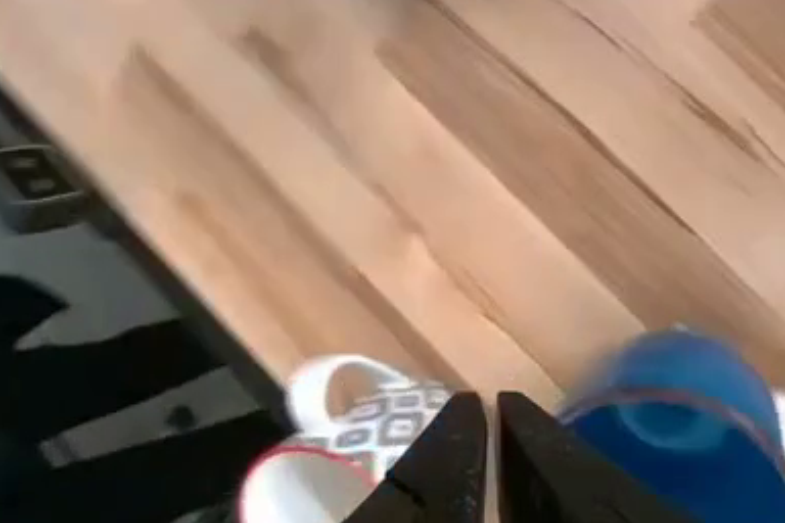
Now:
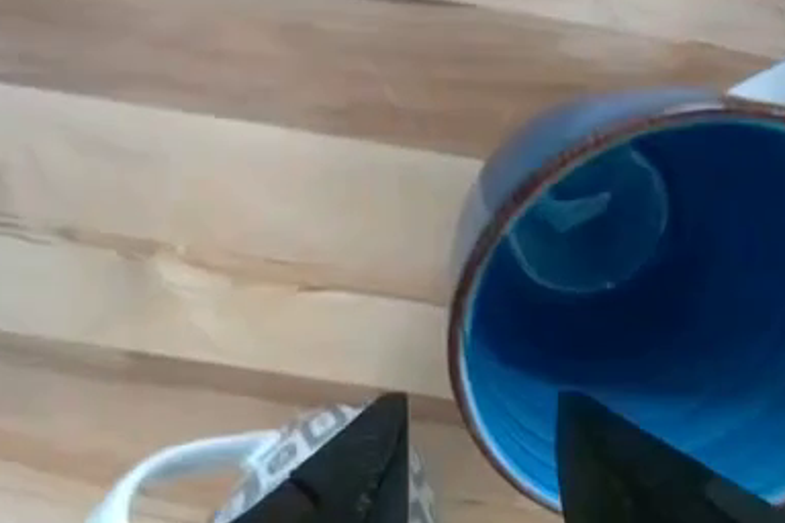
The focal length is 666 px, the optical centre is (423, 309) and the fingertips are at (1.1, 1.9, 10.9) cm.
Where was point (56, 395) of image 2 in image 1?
[299, 264]
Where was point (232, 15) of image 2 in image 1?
[564, 149]
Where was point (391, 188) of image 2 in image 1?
[575, 296]
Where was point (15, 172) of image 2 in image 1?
[375, 136]
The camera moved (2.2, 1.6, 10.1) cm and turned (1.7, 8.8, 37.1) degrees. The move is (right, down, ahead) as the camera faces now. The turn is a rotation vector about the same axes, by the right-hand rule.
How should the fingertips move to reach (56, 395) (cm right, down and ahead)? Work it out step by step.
Same point in image 1: (299, 264)
Lens distortion: small
With the camera's turn undone = (299, 264) rotated by (-1.7, -8.8, -37.1) degrees = (200, 401)
Parallax in x = 200 - 56 = 144 px
Pixels from centre = 200 - 423 = -223 px
Depth = (focal length * move right - pixels from centre * move ahead) / parallax = (666 * 2.2 - (-223) * 10.1) / 144 = (1465.2 - (-2252.3)) / 144 = 3717.5 / 144 = 25.8 cm
Right of the camera ≈ -14.4 cm
Down from the camera ≈ 3.4 cm
Offset = (right, down, depth) - fingertips = (-14.4, 3.4, 25.8) - (1.1, 1.9, 10.9) = (-15.5, 1.5, 14.9) cm
Between the fingers? no
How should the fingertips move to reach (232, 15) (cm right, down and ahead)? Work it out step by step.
Same point in image 1: (564, 149)
Lens distortion: small
With the camera's turn undone = (564, 149) rotated by (-1.7, -8.8, -37.1) degrees = (350, 150)
Parallax in y = 150 - 15 = 135 px
Pixels from centre = 150 - 309 = -159 px
Depth = (focal length * move down - pixels from centre * move ahead) / parallax = (666 * 1.6 - (-159) * 10.1) / 135 = (1065.6 - (-1605.9)) / 135 = 2671.5 / 135 = 19.8 cm
Right of the camera = (x - centre x) * depth / focal length = (232 - 423) * 19.8 / 666 = -5.7 cm
Down from the camera = (y - centre y) * depth / focal length = (15 - 309) * 19.8 / 666 = -8.7 cm
Offset = (right, down, depth) - fingertips = (-5.7, -8.7, 19.8) - (1.1, 1.9, 10.9) = (-6.8, -10.6, 8.9) cm
Between the fingers? no
